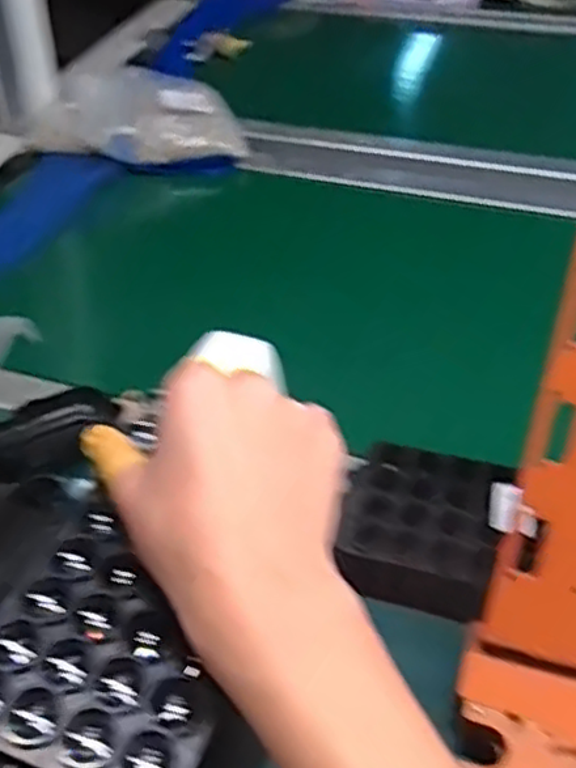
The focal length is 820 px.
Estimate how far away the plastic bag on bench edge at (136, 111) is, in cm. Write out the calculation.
Opposite edges: (33, 118), (248, 154)
Real span ~ 25.7 cm
Span in the image = sqrt((248 - 33)**2 + (154 - 118)**2) = 218 px
Distance = focal length * real span / span in the image = 820 * 25.7 / 218 = 96.7 cm
